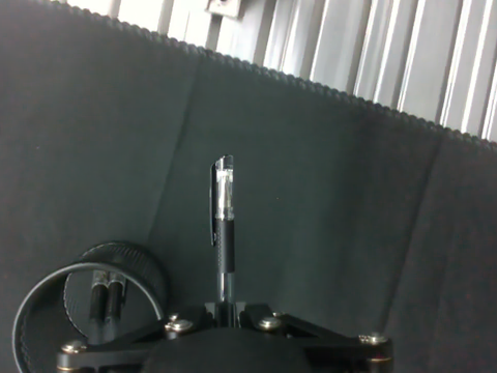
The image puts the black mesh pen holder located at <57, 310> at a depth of 349 mm.
